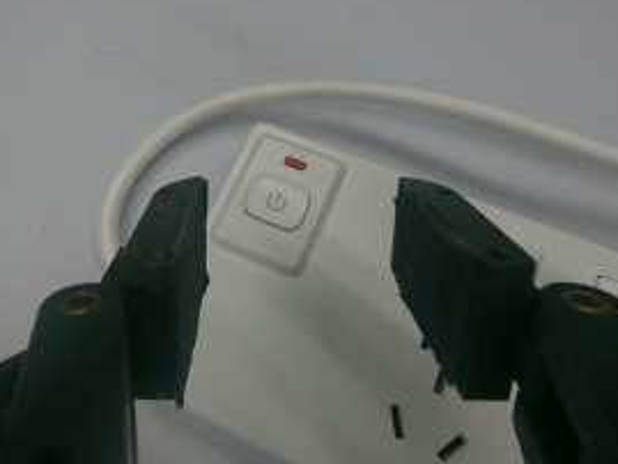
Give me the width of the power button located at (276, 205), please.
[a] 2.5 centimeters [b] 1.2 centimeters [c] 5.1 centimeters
[b]

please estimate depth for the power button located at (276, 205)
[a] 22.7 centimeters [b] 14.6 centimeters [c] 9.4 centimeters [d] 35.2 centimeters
[b]

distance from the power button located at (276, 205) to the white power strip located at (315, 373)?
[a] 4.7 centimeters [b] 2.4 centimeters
[a]

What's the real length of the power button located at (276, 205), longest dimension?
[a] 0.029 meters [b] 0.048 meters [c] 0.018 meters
[c]

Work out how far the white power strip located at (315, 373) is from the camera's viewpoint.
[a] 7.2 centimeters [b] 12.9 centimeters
[b]

